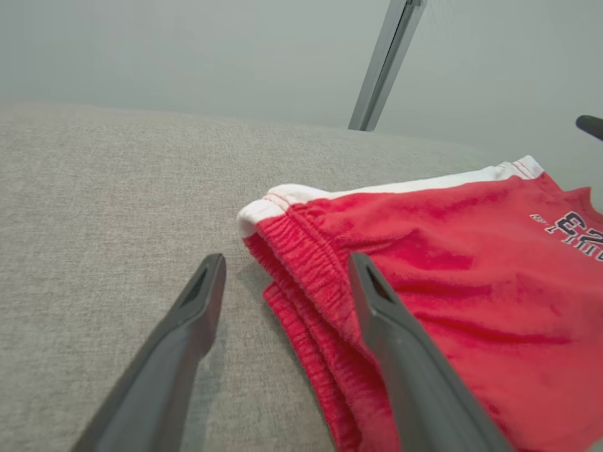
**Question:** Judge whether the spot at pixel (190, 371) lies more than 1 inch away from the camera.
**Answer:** yes

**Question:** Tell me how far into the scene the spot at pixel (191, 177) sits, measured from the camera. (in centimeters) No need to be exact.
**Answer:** approximately 20 centimeters

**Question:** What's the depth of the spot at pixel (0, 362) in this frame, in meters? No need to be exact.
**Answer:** approximately 0.10 meters

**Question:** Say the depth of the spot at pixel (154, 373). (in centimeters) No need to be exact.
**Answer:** approximately 6 centimeters

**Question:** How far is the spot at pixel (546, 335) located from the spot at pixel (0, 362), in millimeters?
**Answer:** approximately 212 millimeters

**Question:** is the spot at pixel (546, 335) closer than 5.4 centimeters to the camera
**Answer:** no

